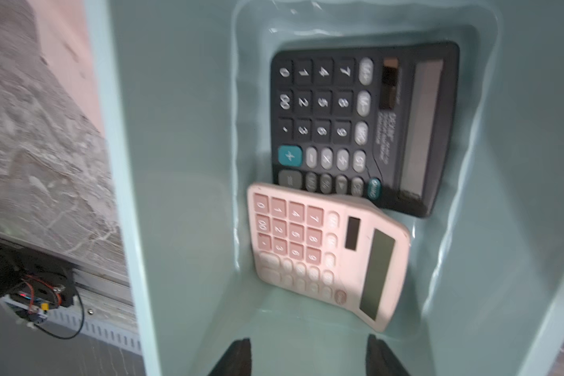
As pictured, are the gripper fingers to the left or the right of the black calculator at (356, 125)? left
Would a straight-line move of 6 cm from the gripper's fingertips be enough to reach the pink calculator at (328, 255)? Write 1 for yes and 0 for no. 0
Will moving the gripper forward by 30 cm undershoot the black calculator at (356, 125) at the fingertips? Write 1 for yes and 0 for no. 0
